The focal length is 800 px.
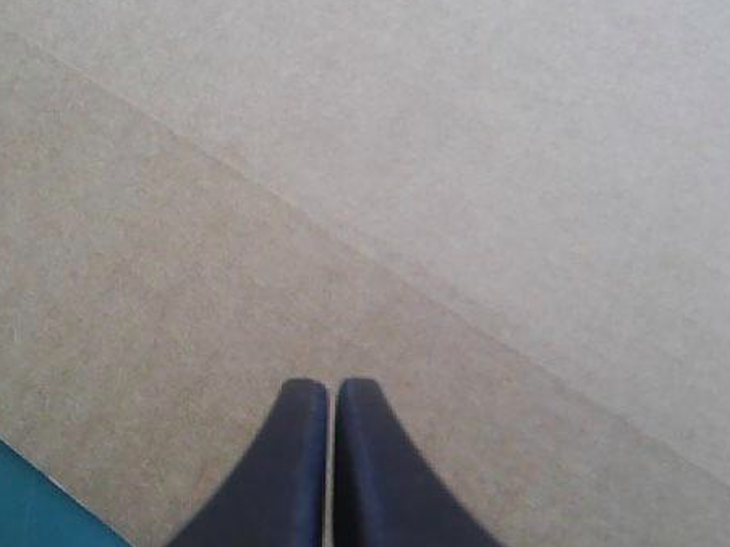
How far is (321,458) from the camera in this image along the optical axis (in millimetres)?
99

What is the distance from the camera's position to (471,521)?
0.085 metres

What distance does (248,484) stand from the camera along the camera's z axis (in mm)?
88

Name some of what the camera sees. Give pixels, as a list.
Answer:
- lid (452, 118)

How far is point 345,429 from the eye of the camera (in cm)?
10.3
